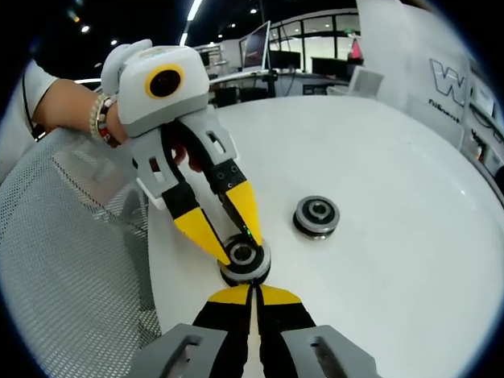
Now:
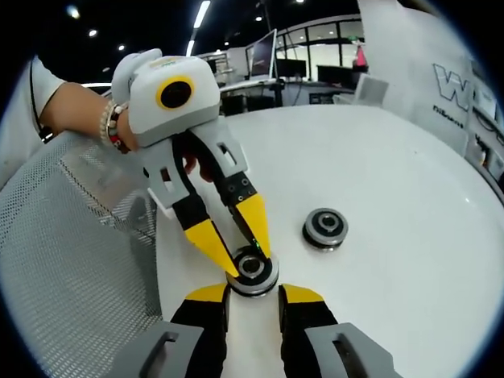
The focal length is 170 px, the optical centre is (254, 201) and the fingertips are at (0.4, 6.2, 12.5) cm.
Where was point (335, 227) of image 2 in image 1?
[326, 215]
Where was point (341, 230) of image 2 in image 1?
[333, 217]
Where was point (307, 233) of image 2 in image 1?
[298, 221]
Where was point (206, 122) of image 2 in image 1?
[195, 111]
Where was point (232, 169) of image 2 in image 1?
[221, 157]
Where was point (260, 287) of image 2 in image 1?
[252, 275]
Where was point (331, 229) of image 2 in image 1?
[322, 217]
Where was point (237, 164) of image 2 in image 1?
[226, 151]
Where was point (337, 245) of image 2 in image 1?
[329, 233]
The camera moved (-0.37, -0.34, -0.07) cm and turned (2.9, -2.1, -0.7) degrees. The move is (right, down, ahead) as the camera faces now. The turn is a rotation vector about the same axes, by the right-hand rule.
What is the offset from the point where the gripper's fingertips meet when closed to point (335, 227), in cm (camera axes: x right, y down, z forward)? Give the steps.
In image 1: (326, 215)
Lens distortion: small
Without the rotation = (326, 215) rotated by (-2.9, 2.1, 0.7) degrees = (334, 225)
Parallax in y = 225 - 227 = -2 px, too small to triangulate
Estimated depth ≈ 13.7 cm
Right of the camera ≈ 7.2 cm
Down from the camera ≈ 2.3 cm
From the fingertips = (right, down, depth) - fingertips = (7.2, 2.3, 13.7) - (0.4, 6.2, 12.5) = (6.8, -3.9, 1.2) cm
If I closed now, would that point be between the fingertips? no
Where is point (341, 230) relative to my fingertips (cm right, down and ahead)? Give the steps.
In image 1: (333, 217)
Lens distortion: small
Without the rotation = (333, 217) rotated by (-2.9, 2.1, 0.7) degrees = (341, 227)
Parallax in y = 227 - 230 = -3 px, too small to triangulate
Estimated depth ≈ 13.8 cm
Right of the camera ≈ 7.9 cm
Down from the camera ≈ 2.6 cm
From the fingertips = (right, down, depth) - fingertips = (7.9, 2.6, 13.8) - (0.4, 6.2, 12.5) = (7.5, -3.6, 1.3) cm
If I closed now, would that point be between the fingertips? no
